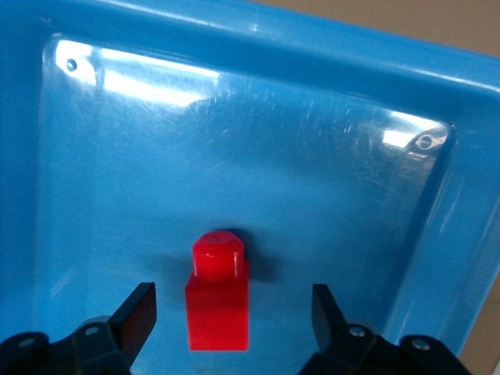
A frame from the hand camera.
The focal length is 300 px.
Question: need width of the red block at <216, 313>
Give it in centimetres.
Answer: The red block at <216, 313>: about 3.0 cm.

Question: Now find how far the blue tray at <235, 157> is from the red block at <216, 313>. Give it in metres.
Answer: I'd say 0.078 m.

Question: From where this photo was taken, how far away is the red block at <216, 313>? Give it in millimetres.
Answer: It's 146 mm away.

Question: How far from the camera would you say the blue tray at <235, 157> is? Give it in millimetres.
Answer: The blue tray at <235, 157> sits about 157 mm away.

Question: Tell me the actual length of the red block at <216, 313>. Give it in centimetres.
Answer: Roughly 5.9 cm at its longest.

